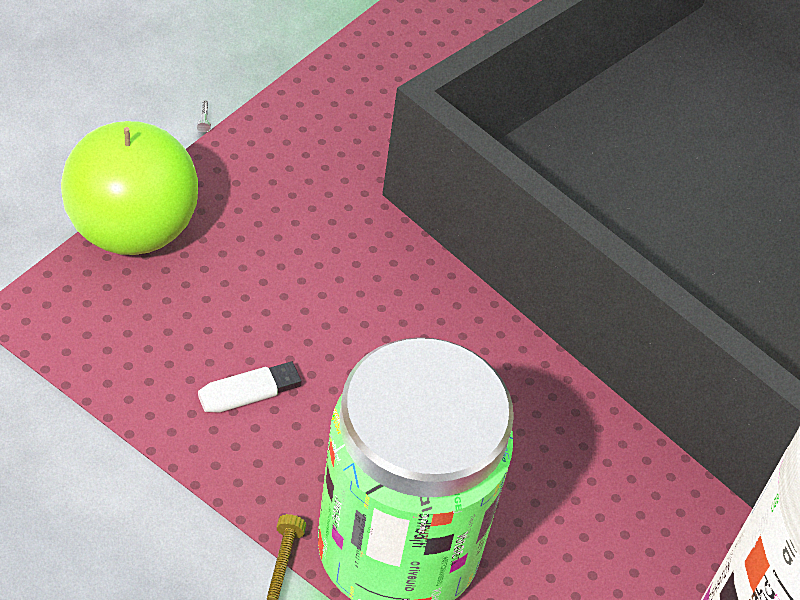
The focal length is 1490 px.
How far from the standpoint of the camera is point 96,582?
24.02 inches

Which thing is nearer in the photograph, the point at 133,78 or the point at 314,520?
the point at 314,520

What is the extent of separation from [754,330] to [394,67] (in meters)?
0.24

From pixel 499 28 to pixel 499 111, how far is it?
0.161ft

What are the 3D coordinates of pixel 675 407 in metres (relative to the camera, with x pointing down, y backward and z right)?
(0.048, -0.667, 0.123)

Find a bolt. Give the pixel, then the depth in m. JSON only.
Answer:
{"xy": [288, 532], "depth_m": 0.623}

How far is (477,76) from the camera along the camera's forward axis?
2.368ft

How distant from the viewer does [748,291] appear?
0.74 meters

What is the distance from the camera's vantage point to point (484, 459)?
53.6 cm

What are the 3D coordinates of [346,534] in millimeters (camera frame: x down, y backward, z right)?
(91, -577, -21)

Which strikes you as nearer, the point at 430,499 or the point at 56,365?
the point at 430,499

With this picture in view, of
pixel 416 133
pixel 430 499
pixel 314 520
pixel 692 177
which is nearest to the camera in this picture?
pixel 430 499

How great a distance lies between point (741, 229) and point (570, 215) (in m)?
0.14

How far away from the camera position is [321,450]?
2.162 feet

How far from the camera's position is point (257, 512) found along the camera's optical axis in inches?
25.06

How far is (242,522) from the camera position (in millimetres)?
633

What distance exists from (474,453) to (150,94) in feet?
1.11

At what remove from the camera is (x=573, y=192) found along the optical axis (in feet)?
2.52
